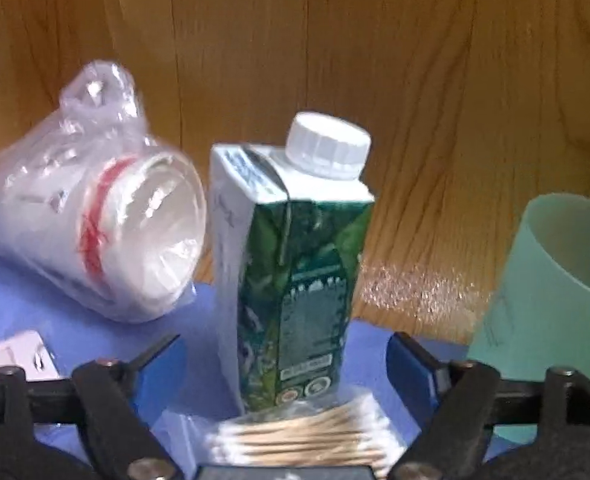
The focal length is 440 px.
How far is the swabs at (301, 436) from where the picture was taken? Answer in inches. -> Depth: 6.7 inches.
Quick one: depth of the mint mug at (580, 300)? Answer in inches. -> About 6.3 inches from the camera.
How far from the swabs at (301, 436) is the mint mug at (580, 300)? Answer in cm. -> 12.9 centimeters
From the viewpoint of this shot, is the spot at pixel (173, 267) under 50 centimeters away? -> yes
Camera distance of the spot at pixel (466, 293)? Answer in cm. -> About 27.0 centimeters.
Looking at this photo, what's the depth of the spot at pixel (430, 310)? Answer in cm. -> Around 26.7 centimeters.
